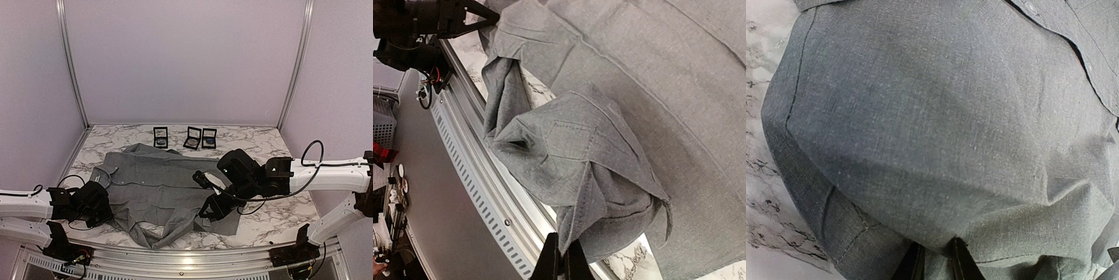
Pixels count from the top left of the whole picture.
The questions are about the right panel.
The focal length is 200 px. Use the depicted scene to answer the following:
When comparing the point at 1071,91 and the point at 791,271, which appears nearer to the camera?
the point at 791,271

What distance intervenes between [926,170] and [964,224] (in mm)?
35

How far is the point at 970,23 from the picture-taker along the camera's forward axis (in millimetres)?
88

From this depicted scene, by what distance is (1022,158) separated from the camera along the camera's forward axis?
10.3 cm

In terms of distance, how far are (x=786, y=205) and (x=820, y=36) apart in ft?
0.256

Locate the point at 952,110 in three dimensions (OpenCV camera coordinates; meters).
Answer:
(0.007, -0.015, 0.088)

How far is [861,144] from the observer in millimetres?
77

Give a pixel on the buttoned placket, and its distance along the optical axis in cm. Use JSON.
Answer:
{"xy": [1072, 41], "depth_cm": 12.4}

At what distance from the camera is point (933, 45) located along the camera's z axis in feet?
0.273

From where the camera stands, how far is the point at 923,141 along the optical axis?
0.085 m

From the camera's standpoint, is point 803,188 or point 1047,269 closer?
point 803,188

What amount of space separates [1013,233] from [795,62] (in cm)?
14.4

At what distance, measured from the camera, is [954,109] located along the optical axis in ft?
0.291

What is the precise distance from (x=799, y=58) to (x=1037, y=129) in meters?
0.136

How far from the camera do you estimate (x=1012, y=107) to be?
0.328ft

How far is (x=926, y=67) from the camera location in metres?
0.083

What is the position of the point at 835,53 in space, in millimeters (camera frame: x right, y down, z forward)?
(-44, -39, 71)

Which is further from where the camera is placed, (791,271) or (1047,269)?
(1047,269)
